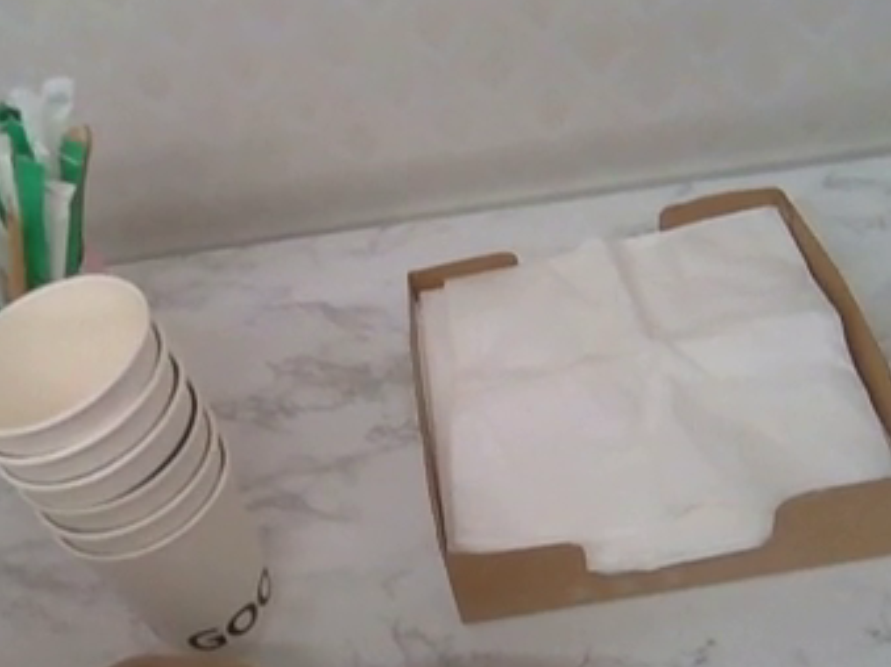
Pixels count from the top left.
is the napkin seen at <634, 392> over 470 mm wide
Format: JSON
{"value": false}
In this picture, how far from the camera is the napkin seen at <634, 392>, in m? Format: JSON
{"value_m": 0.500}
